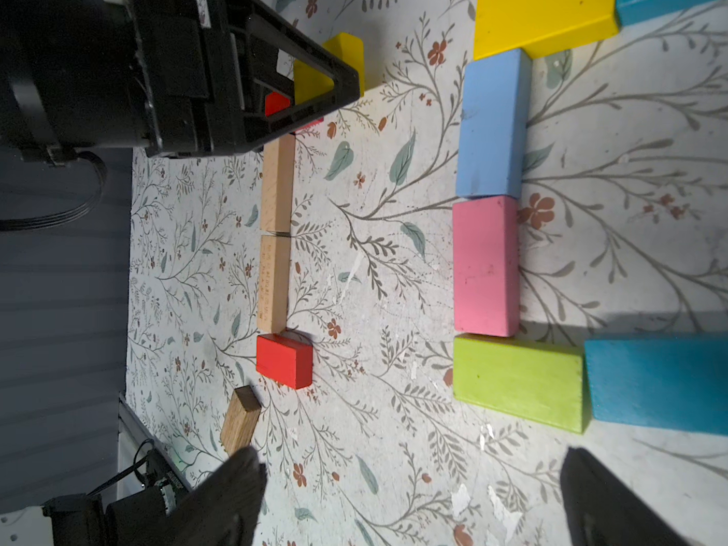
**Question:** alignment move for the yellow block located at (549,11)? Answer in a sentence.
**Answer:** The move is 0.056m right and 0.113m up.

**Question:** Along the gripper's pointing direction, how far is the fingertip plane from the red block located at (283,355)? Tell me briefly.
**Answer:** About 0.153m along the axis.

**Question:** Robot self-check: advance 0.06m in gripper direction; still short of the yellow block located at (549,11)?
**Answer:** yep

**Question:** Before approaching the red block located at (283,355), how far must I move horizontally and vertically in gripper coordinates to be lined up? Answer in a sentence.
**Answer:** Move 0.105m left and 0.091m down.

